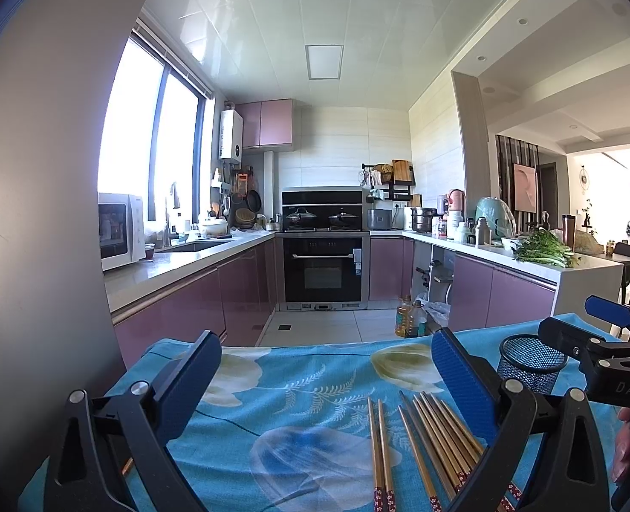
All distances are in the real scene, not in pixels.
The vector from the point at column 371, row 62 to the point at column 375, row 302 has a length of 226cm.
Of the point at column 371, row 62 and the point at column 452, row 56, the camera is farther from the point at column 371, row 62.
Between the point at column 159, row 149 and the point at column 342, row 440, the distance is 202cm.
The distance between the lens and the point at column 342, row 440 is 23cm.
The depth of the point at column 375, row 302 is 256cm.
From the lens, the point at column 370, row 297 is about 255cm away.
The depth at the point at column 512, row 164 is 280cm.
